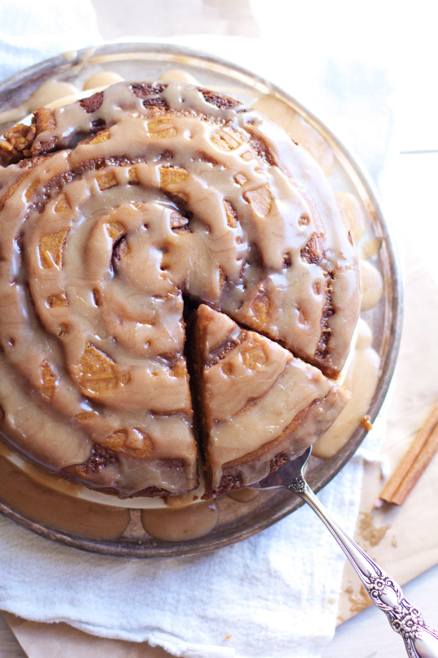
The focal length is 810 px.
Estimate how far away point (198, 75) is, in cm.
59.6
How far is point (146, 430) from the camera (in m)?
0.47
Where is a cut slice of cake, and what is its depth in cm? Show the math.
Location: (255, 402)
Edge pixels: (227, 317), (272, 470)
Size in pixels = sqrt((272 - 227)^2 + (470 - 317)^2) = 159 px
Physical size ≈ 9.5 cm
Distance from the camera = focal length * physical size / size in pixels = 810 * 9.5 / 159 = 48.4 cm
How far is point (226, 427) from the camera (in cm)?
47.9
